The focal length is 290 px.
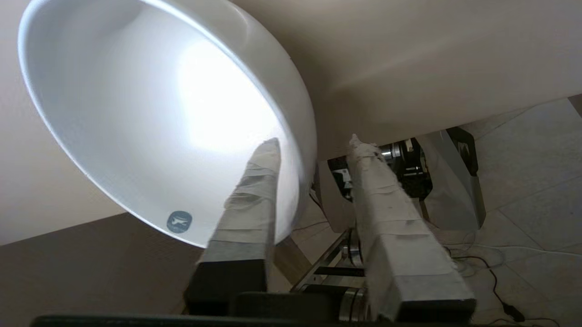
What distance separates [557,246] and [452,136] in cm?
89.7

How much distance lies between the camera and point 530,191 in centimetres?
115.9

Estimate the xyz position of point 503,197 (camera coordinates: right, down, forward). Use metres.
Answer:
(0.872, 0.129, 1.216)

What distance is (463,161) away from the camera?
3.058 ft

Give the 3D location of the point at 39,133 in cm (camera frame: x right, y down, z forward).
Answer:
(-23.7, -3.0, 27.5)

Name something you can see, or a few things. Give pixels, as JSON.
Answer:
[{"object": "dish", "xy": [150, 104]}]

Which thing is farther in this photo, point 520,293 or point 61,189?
point 520,293

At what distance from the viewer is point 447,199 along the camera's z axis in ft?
3.301

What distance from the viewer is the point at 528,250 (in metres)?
1.347

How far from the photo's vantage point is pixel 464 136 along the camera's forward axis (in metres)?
0.877

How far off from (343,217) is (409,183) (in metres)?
0.297

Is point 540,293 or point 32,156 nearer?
point 32,156

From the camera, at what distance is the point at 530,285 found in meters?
1.477

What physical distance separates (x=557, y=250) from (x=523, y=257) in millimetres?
132

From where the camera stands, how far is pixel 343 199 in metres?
1.155

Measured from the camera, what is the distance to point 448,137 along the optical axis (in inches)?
34.11

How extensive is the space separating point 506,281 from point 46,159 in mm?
1908

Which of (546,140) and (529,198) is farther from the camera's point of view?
(529,198)
